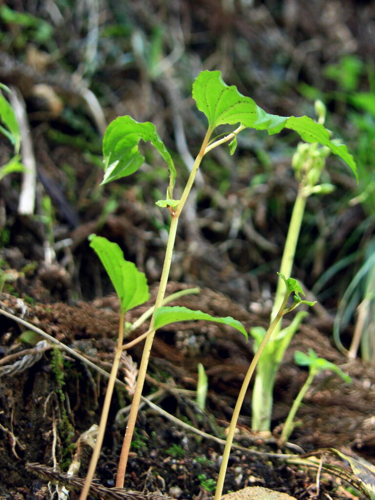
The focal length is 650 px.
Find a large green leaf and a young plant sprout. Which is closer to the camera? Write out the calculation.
Large green leaf: pixel (254, 116), depth ≈ 30.3 cm
Young plant sprout: pixel (280, 338), depth ≈ 39.7 cm
Comparison: 30.3 < 39.7
Answer: large green leaf
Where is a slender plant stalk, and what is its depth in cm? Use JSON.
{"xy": [159, 304], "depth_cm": 31.3}
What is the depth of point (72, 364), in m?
0.369
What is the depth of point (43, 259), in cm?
50.3
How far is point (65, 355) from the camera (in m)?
0.368
